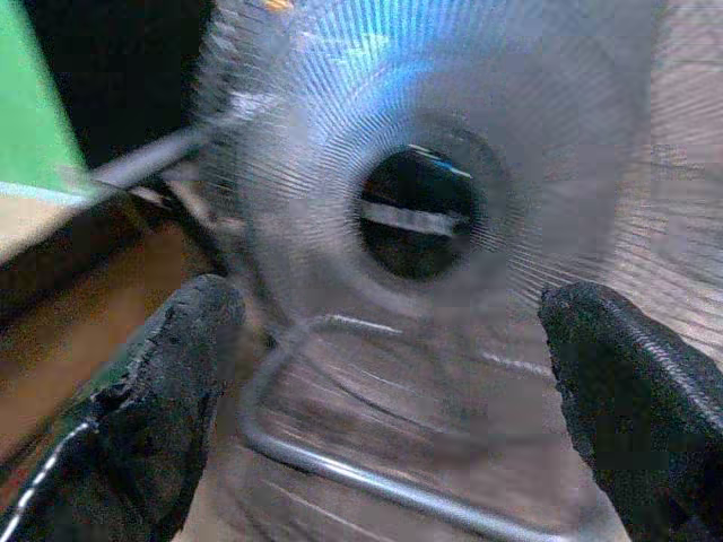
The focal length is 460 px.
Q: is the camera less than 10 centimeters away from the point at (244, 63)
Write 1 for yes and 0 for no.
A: 0
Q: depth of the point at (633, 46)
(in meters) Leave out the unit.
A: 0.193
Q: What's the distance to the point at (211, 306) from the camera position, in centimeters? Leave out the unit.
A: 8.8
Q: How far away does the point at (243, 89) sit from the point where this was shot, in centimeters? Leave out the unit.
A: 30.5
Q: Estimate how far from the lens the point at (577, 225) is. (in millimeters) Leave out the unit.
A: 234
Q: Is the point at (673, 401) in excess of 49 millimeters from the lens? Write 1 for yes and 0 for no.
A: 1
